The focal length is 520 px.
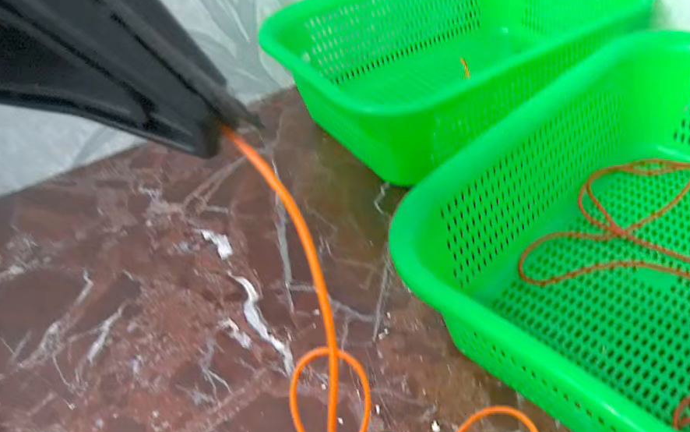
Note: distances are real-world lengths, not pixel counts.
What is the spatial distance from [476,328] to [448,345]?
0.11 metres

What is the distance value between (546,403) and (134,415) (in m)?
0.28

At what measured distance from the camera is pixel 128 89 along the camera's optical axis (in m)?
0.12

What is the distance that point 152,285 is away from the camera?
48.4 centimetres

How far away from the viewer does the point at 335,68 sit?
666 millimetres

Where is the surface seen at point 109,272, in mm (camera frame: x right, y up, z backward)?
(-202, -52, -509)

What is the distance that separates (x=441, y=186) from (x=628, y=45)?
246 mm

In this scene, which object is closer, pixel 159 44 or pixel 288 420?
pixel 159 44

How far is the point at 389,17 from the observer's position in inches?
26.70

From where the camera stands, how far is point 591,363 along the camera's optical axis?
1.086 ft

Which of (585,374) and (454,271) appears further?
(454,271)

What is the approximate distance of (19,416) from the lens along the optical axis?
405mm

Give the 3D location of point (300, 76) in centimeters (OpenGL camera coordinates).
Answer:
(-3.5, 11.3, -51.8)

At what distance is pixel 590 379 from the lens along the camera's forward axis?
0.22 m

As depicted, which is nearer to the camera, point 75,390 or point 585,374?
point 585,374

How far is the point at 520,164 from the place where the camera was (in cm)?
40.4

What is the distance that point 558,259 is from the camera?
41.0cm

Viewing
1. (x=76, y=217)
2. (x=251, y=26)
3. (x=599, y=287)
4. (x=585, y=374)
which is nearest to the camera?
(x=585, y=374)

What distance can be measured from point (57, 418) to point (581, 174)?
1.491ft

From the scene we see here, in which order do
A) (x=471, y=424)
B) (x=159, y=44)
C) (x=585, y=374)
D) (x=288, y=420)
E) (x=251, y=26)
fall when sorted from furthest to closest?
1. (x=251, y=26)
2. (x=288, y=420)
3. (x=471, y=424)
4. (x=585, y=374)
5. (x=159, y=44)

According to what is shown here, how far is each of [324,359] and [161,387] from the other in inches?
4.66

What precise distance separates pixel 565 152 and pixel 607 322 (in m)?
0.15

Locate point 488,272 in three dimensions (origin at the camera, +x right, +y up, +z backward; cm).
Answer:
(11.4, -4.2, -40.2)
